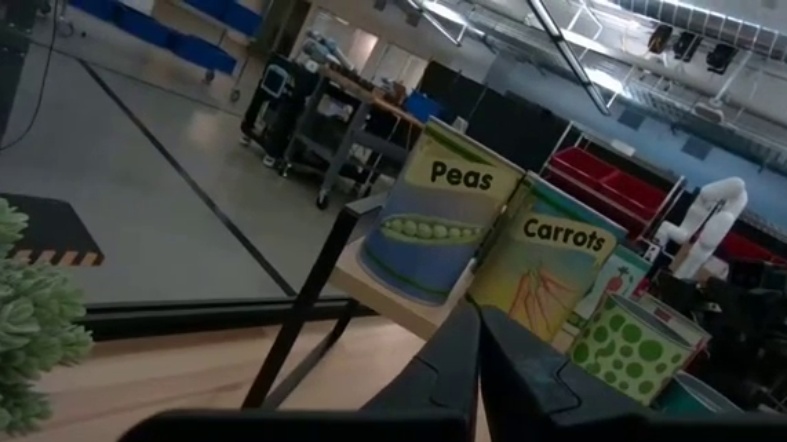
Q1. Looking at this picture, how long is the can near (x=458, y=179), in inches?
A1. The maximum extent of the can near (x=458, y=179) is roughly 3.8 inches.

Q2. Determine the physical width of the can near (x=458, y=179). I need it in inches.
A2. The breadth of the can near (x=458, y=179) is about 2.4 inches.

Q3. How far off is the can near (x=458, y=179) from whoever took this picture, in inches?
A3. The can near (x=458, y=179) lies at roughly 10.1 inches from the camera.

